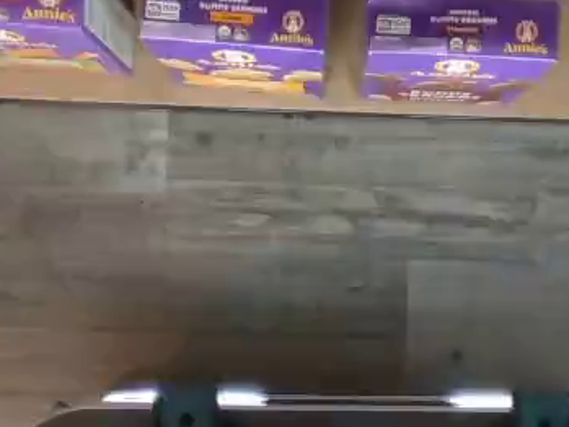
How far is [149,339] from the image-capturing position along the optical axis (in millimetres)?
1002

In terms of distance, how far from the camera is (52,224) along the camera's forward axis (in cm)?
101.2

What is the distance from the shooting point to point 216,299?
3.284 feet

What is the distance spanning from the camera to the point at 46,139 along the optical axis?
40.01 inches

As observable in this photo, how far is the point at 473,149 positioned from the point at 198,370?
361 millimetres

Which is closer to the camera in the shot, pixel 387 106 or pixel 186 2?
pixel 186 2

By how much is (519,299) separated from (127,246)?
0.403 meters

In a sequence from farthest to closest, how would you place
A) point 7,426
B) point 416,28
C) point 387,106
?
point 7,426, point 387,106, point 416,28

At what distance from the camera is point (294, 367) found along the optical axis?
995 mm

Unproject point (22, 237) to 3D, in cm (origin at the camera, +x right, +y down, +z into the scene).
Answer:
(-26.9, 2.5, 101.3)

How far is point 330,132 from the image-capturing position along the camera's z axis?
100.6 centimetres

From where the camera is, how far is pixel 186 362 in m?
0.999

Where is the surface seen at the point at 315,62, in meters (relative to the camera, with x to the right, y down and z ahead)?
(0.024, -0.117, 0.772)

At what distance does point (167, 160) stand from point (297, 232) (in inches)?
6.00

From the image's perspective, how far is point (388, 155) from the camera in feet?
3.292

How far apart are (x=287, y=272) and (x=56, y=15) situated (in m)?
0.373

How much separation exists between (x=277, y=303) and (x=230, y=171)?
143 mm

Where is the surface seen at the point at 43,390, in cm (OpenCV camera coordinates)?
(-24.7, 18.1, 100.4)

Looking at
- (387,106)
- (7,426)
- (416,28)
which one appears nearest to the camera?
(416,28)

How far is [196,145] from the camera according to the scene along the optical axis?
1009 mm

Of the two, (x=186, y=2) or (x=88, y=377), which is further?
(x=88, y=377)

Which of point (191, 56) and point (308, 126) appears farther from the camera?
point (308, 126)

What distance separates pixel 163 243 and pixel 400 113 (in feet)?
0.899
